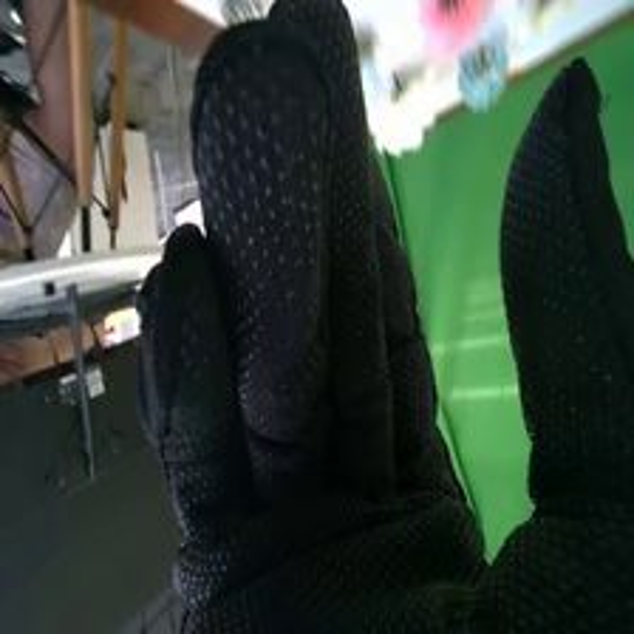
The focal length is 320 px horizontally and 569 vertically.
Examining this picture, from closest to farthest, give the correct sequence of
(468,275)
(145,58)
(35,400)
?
(35,400) → (468,275) → (145,58)

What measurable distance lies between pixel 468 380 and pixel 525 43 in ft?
3.59

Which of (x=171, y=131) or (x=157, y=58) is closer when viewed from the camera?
(x=157, y=58)

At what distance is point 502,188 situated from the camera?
1.17 metres

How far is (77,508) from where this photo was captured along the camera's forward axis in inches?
26.75

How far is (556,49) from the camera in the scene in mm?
374

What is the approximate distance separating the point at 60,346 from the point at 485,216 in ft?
4.40

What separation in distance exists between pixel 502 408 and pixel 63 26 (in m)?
1.50

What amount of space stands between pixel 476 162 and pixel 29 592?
4.716ft

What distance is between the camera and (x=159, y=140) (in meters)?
2.31

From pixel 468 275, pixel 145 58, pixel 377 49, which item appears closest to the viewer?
pixel 377 49

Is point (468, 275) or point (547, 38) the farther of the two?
point (468, 275)

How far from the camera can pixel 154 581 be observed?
0.78m

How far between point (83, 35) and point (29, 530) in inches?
22.44

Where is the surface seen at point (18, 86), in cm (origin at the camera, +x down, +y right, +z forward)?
(-36.6, -85.9, 90.6)

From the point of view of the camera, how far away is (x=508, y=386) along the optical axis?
1.24 metres

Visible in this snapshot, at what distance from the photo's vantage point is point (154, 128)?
2192 mm

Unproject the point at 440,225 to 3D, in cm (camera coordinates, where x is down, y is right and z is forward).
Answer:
(-20.8, 49.2, 131.1)

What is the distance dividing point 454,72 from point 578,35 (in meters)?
0.17

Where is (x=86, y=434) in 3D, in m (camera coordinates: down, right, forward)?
(0.145, -0.505, 0.684)

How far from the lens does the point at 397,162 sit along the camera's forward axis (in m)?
1.39

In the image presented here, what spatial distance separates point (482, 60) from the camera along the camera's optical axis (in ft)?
1.02

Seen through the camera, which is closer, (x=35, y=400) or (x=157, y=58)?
(x=35, y=400)
